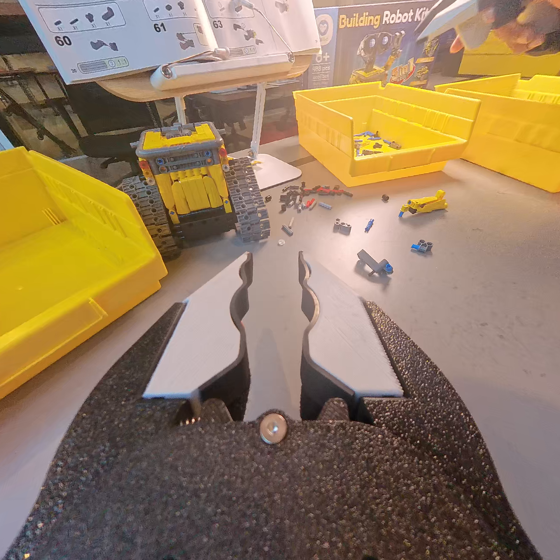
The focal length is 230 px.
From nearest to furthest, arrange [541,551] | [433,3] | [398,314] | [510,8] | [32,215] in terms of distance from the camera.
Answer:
[541,551] → [398,314] → [510,8] → [32,215] → [433,3]

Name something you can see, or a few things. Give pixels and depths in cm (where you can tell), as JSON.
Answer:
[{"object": "open instruction booklet", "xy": [127, 36], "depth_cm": 25.1}, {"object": "yellow sub-assembly", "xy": [424, 203], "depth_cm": 31.9}, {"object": "dark grey beam", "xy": [342, 226], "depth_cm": 31.2}, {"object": "small clear round stud", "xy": [281, 241]}, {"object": "book stand", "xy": [272, 172], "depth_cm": 45.8}, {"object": "grey worktop", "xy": [454, 348], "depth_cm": 19.1}]

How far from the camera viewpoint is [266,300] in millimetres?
239

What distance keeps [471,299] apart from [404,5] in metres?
0.644

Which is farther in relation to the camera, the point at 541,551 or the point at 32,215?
the point at 32,215

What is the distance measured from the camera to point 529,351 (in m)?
0.186

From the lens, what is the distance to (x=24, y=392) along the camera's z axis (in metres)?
0.186

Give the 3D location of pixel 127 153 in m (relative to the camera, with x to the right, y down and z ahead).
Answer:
(-1.055, -0.878, 1.627)

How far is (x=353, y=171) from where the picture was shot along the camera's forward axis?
0.363 metres

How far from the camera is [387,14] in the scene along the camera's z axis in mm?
489

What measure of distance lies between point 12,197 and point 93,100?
2000 mm

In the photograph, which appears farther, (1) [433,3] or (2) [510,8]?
(1) [433,3]

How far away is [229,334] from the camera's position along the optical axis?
8.1cm

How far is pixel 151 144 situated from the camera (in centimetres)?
24.2

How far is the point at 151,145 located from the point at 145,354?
0.811 feet

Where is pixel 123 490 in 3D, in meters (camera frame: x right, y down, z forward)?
(-0.029, 0.039, 0.043)

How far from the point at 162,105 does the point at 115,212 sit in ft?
14.680

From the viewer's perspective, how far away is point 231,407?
6.66 inches
